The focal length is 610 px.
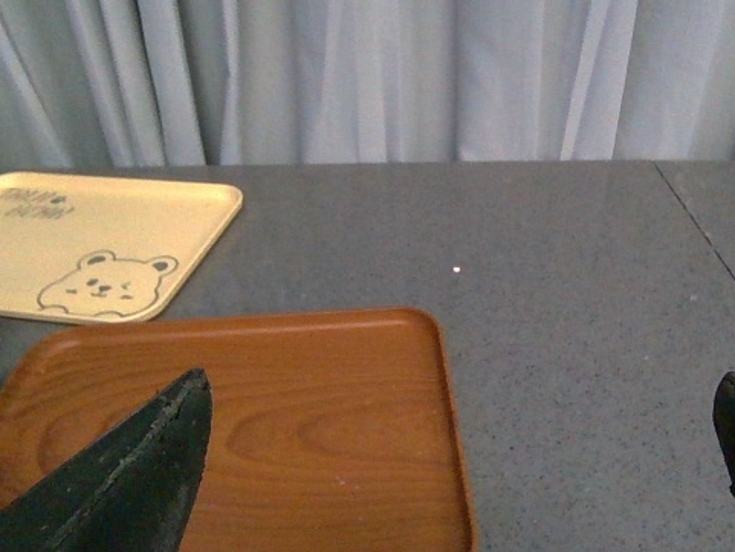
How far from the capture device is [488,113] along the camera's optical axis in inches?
25.82

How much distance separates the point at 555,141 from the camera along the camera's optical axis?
2.225ft

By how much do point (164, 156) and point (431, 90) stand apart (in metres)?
0.33

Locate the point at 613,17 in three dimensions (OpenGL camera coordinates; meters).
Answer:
(0.244, 0.256, -0.574)

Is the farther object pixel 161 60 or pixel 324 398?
pixel 161 60

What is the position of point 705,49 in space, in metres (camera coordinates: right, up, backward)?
(0.346, 0.232, -0.588)

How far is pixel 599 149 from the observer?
67.4cm

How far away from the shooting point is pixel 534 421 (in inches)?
15.38

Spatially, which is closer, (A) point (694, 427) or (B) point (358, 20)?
(A) point (694, 427)

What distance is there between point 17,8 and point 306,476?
59.5 centimetres

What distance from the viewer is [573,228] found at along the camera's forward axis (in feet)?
1.91

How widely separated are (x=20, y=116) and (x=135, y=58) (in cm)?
16.6

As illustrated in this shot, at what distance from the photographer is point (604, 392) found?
40.8cm

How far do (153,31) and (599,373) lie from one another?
0.55 m

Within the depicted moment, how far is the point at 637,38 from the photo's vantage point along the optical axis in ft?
1.96

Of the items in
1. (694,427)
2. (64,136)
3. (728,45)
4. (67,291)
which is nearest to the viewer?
(694,427)

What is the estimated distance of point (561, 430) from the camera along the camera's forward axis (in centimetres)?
38.4

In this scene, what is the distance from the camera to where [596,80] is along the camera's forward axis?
0.62m

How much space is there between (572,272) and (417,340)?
0.533 feet

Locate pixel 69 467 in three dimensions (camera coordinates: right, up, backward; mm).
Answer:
(-36, -23, -78)

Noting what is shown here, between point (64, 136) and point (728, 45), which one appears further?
point (64, 136)

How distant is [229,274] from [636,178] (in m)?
0.45

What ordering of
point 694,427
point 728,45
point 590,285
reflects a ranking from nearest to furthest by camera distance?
point 694,427 → point 590,285 → point 728,45
